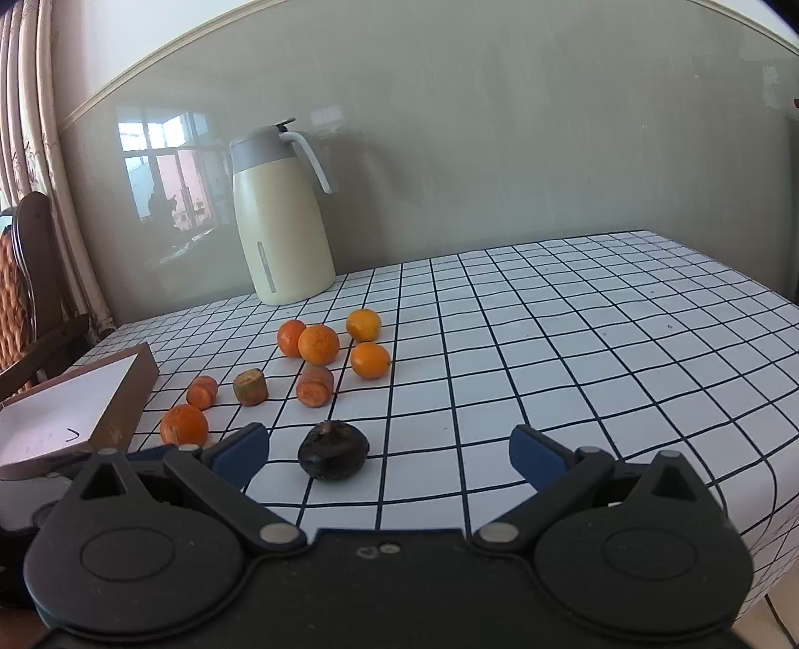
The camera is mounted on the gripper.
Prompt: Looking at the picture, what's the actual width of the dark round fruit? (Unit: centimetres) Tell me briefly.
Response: About 4.0cm across.

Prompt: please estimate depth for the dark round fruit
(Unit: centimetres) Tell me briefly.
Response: About 21.5cm from the camera.

